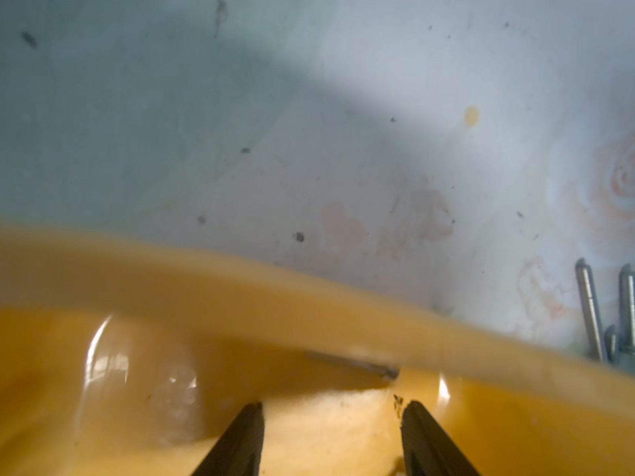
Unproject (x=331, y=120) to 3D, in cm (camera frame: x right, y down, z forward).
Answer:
(0.5, -3.4, 8.5)

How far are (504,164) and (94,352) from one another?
14.8cm

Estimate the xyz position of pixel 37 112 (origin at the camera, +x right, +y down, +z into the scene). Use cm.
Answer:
(-7.0, -2.9, 7.3)

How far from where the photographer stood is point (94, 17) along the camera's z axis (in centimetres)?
7.2

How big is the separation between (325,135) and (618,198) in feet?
0.423

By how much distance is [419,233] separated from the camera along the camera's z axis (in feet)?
0.311

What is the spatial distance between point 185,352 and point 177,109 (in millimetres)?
68

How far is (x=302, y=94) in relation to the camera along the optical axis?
82 mm

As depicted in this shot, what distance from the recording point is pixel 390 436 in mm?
104

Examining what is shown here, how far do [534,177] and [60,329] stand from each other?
0.165m

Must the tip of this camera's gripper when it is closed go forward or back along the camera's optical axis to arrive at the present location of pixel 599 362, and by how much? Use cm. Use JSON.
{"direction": "forward", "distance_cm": 2.9}

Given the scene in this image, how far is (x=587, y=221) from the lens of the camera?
0.107 metres

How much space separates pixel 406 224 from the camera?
9.4 centimetres

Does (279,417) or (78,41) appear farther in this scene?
(279,417)

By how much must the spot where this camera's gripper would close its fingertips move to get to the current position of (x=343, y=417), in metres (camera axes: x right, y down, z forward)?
(0.005, 0.009, 0.007)

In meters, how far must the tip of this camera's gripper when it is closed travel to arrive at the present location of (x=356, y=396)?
0.012

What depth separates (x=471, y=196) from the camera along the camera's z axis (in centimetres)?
9.6

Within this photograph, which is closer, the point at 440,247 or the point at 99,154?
the point at 99,154

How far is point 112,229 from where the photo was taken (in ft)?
0.259

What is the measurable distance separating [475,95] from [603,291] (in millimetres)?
106

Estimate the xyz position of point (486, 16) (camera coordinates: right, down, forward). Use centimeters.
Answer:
(5.5, -6.7, 8.8)

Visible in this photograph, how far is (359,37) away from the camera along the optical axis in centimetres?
8.2

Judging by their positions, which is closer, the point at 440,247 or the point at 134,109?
the point at 134,109

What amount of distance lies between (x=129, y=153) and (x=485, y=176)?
0.114 meters

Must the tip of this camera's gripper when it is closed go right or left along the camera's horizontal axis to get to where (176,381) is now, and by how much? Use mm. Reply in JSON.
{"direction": "left", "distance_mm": 51}
